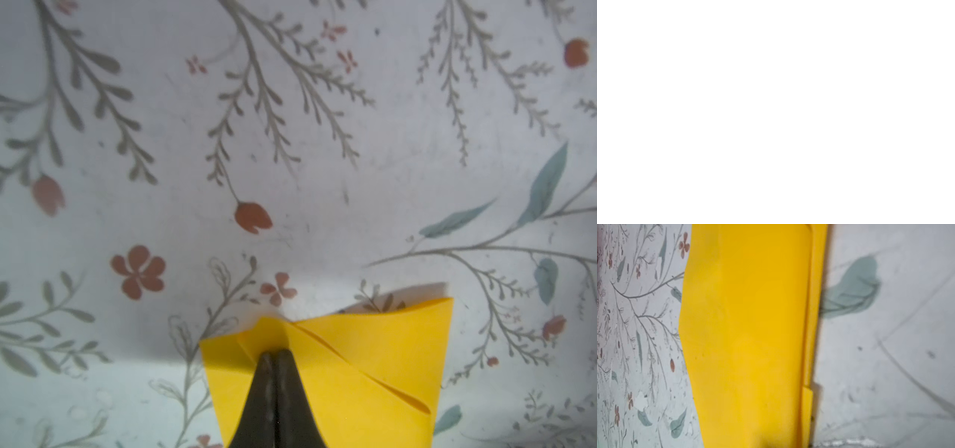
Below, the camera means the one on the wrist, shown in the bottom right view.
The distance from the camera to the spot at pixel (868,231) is 7.3 cm.
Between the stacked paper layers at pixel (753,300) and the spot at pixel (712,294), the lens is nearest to the stacked paper layers at pixel (753,300).
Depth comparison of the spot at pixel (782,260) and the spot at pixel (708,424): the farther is the spot at pixel (708,424).
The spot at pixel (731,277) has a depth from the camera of 11.0 cm.
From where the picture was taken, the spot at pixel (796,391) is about 8.6 cm away.
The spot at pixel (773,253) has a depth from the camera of 9.4 cm.
